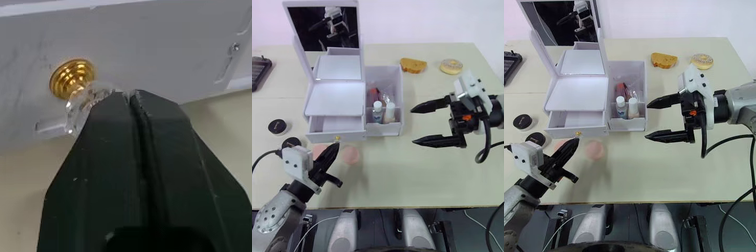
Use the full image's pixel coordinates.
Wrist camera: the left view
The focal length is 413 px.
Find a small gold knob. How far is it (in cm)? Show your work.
Location: (72, 78)
Opposite edges: (52, 92), (90, 62)
Span in pixels = √((90 - 52)² + (92 - 62)²) = 48 px
Real span ≈ 1.3 cm
Distance from the camera = focal length × real span / span in pixels = 413 × 1.3 / 48 = 11.2 cm
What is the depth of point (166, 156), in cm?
6.9
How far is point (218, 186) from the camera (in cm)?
6.5
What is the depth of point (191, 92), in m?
0.155
